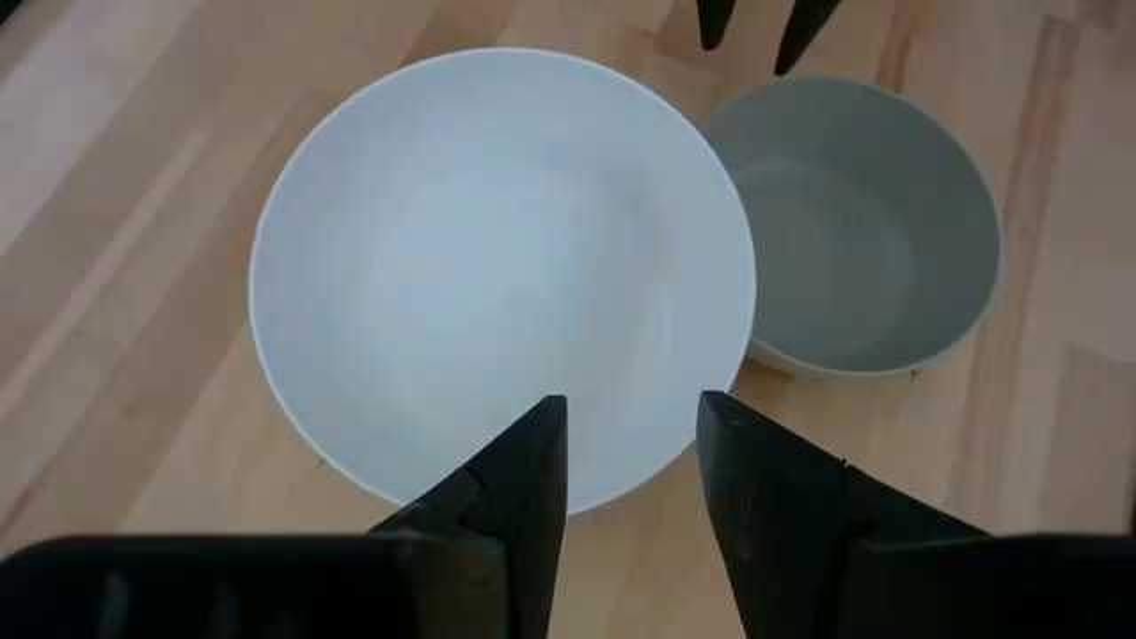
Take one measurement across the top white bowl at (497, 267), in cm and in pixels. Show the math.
Actual size ≈ 17.0 cm
Edges: (250, 265), (755, 292)
Apparent size = √((755 − 250)² + (292 − 265)²) = 506 px
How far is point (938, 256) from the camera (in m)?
0.30
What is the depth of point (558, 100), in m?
0.22
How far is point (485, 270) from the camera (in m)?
0.25
